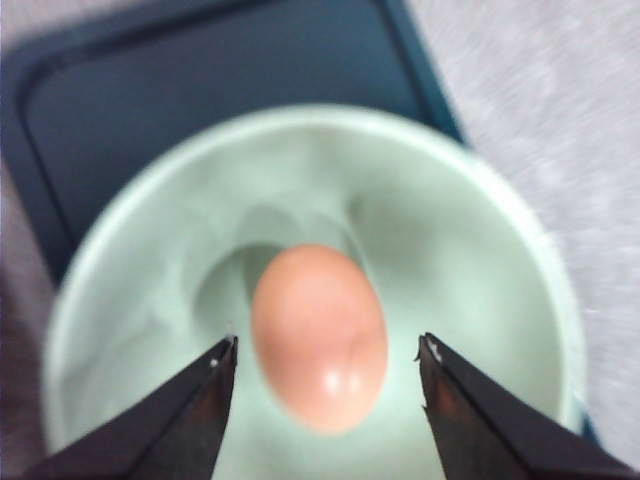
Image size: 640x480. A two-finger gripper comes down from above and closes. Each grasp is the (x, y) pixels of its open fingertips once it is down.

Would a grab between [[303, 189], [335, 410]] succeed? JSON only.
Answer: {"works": false, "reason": "blocked"}

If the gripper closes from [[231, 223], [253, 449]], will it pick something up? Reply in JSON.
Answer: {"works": false, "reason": "slips"}

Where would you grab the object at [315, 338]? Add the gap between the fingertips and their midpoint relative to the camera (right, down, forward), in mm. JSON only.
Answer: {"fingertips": [[220, 330], [405, 328]], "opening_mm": 66, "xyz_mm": [-6, 32, 162]}

